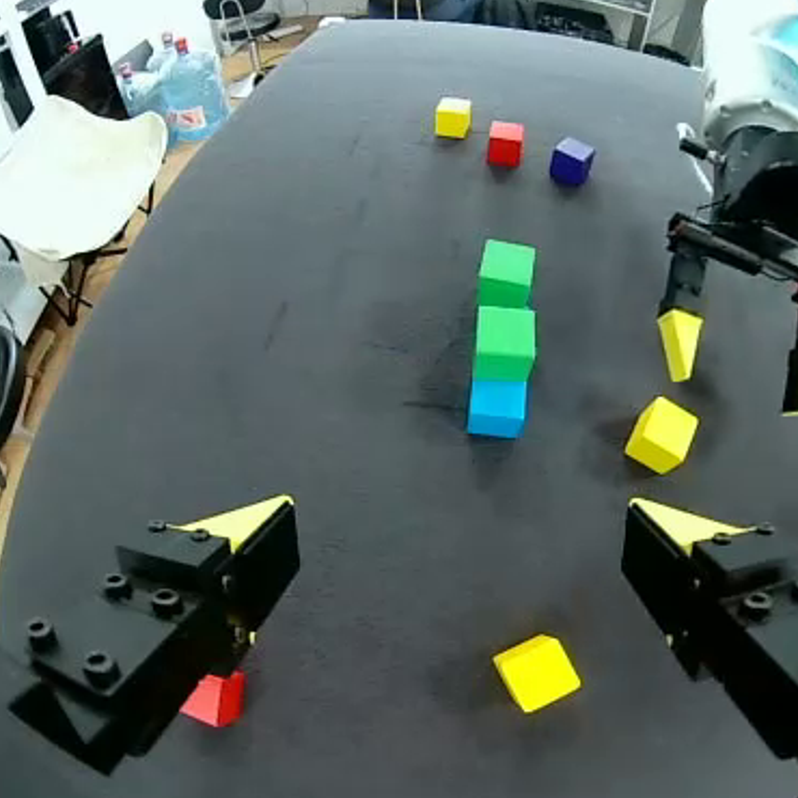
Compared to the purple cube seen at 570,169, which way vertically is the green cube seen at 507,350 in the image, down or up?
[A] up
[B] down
[B] down
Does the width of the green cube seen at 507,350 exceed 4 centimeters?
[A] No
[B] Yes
[A] No
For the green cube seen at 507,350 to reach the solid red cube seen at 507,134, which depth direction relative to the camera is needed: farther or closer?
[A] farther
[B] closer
[A] farther
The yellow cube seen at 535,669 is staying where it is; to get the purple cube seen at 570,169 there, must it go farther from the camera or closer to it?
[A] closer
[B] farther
[A] closer
